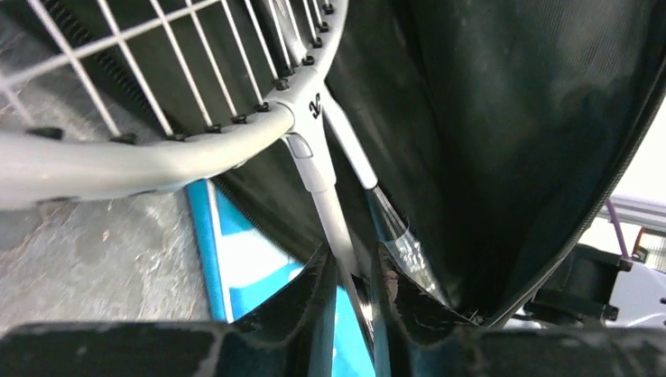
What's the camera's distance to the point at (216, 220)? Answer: approximately 18.0cm
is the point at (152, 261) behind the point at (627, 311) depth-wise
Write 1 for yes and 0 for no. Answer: 0
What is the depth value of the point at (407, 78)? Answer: approximately 22.6cm
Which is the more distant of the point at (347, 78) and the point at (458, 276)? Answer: the point at (458, 276)
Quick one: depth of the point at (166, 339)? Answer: approximately 3.4cm
